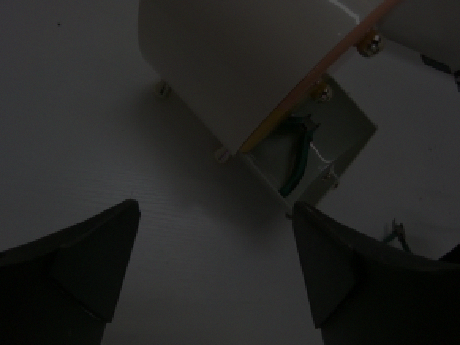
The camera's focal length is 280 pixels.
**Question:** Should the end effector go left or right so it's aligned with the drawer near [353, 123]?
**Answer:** right

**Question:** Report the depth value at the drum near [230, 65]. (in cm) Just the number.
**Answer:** 22.9

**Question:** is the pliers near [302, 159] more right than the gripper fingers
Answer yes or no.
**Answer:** yes

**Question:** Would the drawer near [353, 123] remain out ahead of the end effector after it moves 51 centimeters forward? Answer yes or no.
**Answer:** no

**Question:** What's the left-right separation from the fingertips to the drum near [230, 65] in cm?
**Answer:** right: 0.9

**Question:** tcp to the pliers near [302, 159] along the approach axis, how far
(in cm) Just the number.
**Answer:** 17.6

